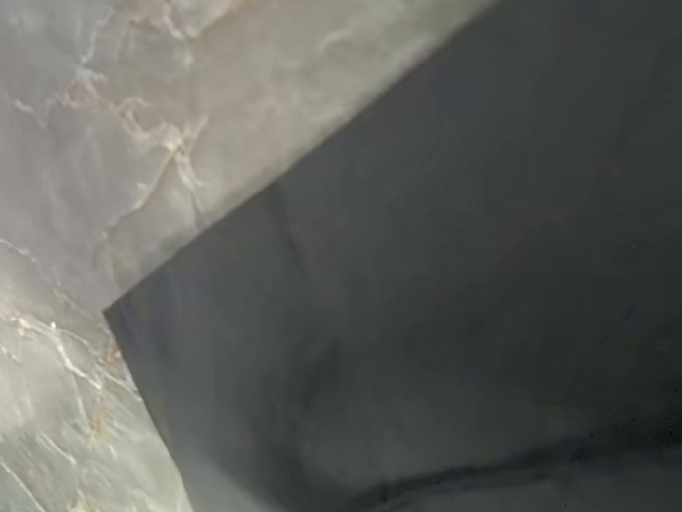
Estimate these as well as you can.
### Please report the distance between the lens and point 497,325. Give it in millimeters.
That's 69 millimeters.

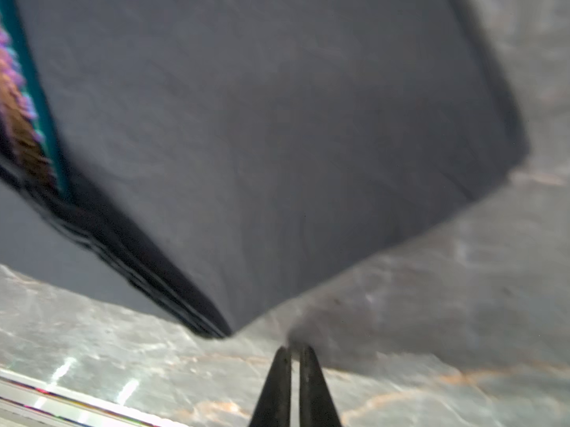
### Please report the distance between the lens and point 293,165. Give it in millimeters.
That's 67 millimeters.

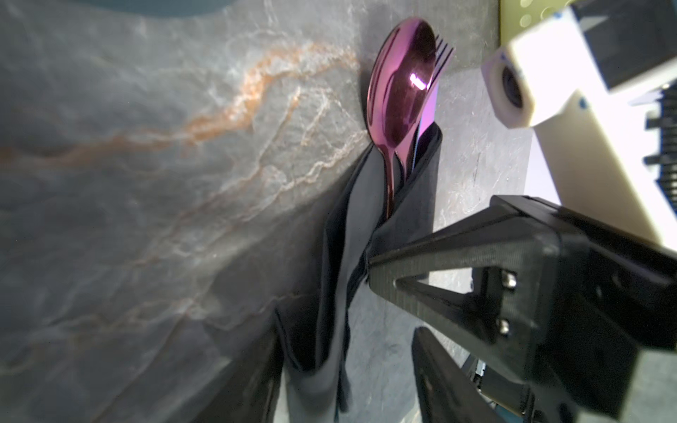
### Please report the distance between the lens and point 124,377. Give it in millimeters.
That's 65 millimeters.

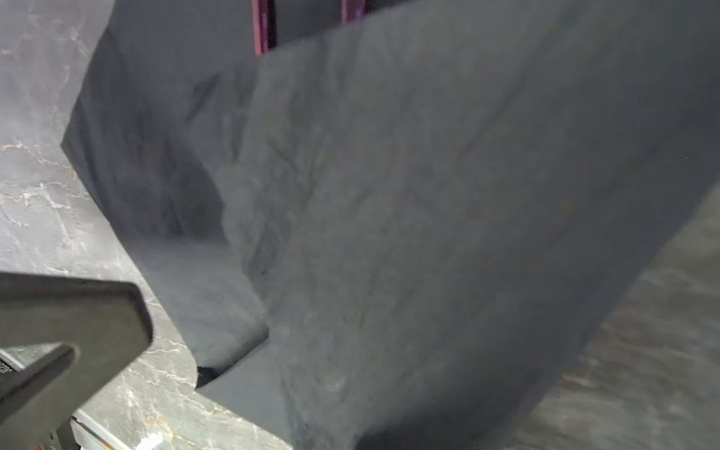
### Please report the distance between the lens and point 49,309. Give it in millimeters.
That's 83 millimeters.

